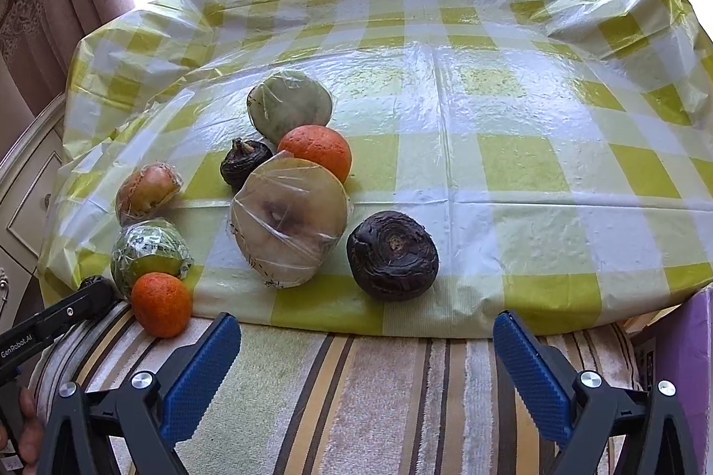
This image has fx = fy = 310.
A point further along the ray from the orange near <162, 305> past the wrapped pale cut fruit near <291, 225> lies on which side of the wrapped pale cut fruit near <291, 225>, right or left?
A: left
B: right
-> B
To put the orange near <162, 305> dead centre, is aiming the camera a bit more to the left the correct fix?
A: no
B: yes
-> B
